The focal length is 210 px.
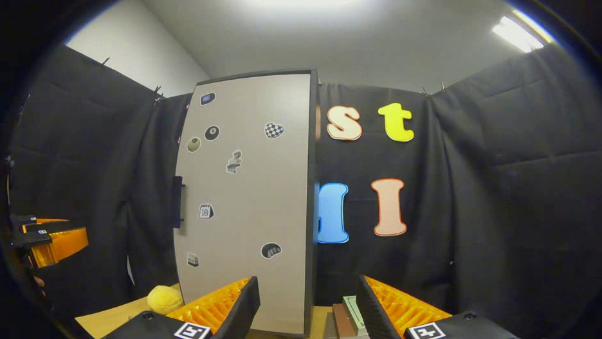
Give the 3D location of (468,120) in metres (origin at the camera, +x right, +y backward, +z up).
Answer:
(0.752, -0.685, 0.288)

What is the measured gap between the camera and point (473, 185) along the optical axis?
65.0 centimetres

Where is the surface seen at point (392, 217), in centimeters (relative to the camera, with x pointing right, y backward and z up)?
(43.6, -87.8, -25.1)

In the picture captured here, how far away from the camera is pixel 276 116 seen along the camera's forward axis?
48.8 centimetres

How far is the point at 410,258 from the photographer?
0.809 metres

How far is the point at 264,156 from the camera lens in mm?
471

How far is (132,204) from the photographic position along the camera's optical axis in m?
0.814

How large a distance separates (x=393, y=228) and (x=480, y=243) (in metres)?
0.433

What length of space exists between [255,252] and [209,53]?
8.406ft

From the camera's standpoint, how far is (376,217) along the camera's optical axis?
89.0 cm

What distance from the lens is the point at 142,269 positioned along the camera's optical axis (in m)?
0.703

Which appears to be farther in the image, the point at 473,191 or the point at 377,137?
the point at 377,137

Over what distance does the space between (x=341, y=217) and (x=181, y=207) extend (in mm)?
682

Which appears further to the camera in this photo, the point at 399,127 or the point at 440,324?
the point at 399,127

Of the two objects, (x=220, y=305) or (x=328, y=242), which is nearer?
(x=220, y=305)

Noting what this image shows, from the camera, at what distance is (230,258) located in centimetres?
42.6

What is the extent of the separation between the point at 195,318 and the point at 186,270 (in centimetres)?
47.2

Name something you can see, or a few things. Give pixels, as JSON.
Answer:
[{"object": "books", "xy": [350, 325]}]
